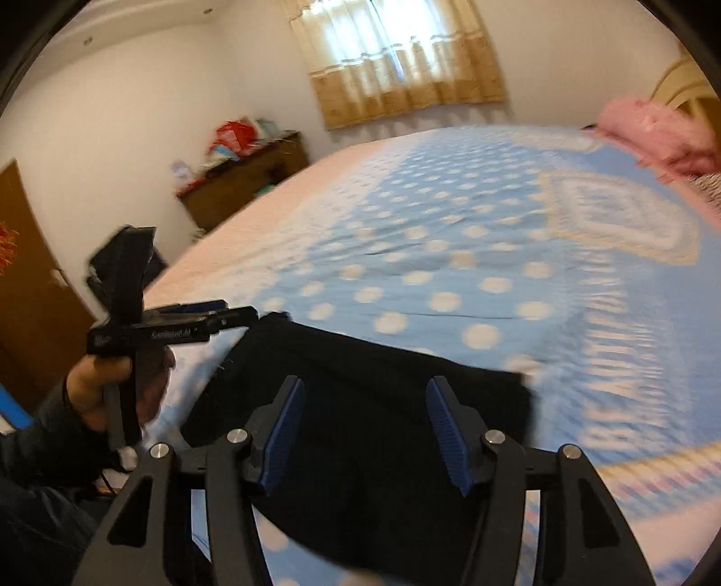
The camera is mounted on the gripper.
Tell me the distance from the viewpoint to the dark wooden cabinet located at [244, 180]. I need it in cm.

The dark wooden cabinet located at [244, 180] sits about 187.9 cm away.

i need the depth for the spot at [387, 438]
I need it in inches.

Roughly 6.8 in.

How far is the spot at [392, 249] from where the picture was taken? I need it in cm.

About 37.6 cm.

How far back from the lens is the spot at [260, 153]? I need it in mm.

Roughly 1964 mm.

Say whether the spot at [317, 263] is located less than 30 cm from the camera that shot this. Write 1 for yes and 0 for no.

0

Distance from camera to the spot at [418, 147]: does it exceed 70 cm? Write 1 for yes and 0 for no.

1

